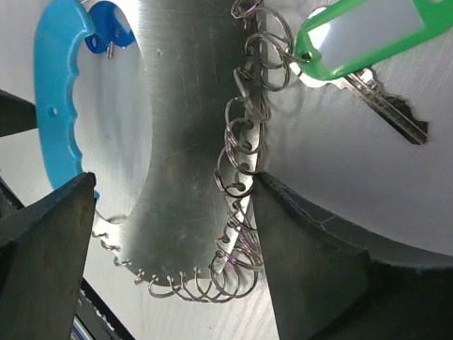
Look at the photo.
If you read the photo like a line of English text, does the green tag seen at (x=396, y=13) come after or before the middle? After
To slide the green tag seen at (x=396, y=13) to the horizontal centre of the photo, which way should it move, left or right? Left
